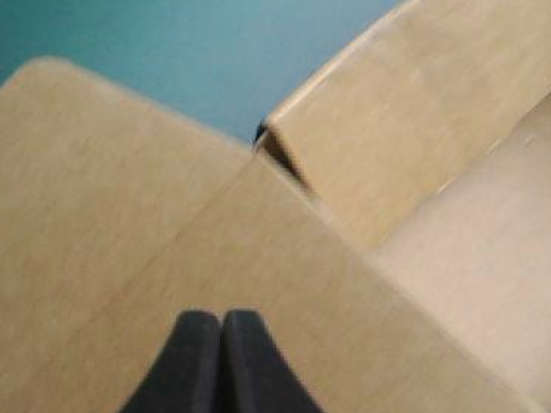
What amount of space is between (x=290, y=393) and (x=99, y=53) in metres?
0.373

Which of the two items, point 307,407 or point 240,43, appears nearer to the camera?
point 307,407

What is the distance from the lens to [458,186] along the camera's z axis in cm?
43.1

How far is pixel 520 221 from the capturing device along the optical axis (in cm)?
43.1

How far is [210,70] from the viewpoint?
43.8cm

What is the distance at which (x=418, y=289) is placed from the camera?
1.351ft

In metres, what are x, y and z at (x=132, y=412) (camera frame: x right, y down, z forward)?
(-0.017, 0.024, 0.086)

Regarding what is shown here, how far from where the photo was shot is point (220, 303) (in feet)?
0.871

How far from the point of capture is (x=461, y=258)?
0.420m

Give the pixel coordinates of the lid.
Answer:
(141,236)

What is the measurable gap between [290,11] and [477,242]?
18.0 centimetres

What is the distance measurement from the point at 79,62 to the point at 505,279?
275mm

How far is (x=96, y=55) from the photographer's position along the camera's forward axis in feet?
1.411

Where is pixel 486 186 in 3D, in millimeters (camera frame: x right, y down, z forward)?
(121, -12, 433)

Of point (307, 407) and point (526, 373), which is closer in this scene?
point (307, 407)

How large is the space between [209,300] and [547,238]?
241 millimetres

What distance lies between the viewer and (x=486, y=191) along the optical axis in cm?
43.3
